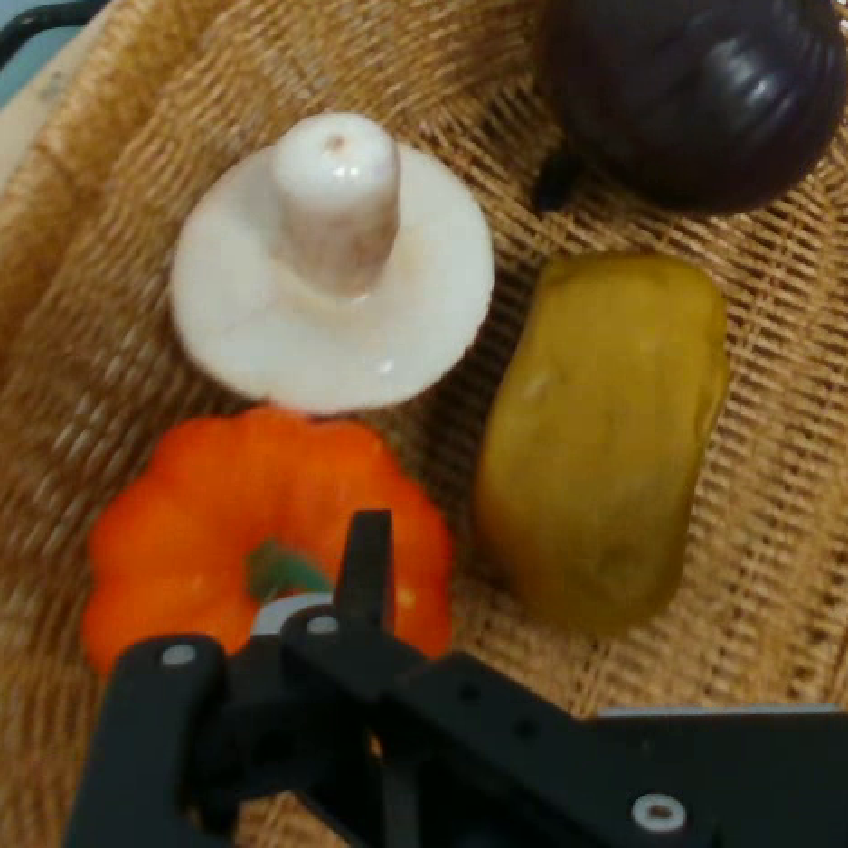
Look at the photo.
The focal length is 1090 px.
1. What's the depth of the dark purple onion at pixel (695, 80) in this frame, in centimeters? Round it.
24
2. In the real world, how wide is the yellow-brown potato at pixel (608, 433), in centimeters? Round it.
5
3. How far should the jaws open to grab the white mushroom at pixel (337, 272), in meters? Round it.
0.08
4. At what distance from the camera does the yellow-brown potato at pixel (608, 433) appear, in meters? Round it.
0.24
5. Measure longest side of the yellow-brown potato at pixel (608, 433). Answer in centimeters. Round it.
9
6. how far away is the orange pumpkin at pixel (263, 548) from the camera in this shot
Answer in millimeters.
228
